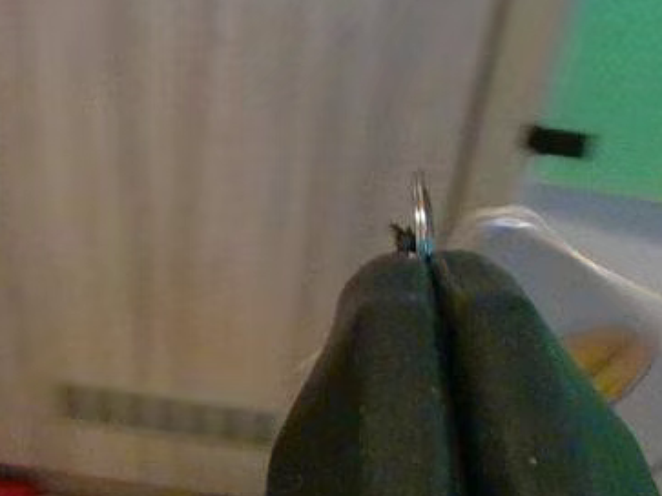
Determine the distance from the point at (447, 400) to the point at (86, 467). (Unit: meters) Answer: 0.927 meters
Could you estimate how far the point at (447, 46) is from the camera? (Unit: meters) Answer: 0.587 meters
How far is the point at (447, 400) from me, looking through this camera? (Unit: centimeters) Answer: 6.8 centimeters
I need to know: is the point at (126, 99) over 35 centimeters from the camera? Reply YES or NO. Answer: YES
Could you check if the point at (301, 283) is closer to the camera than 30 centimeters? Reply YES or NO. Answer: NO
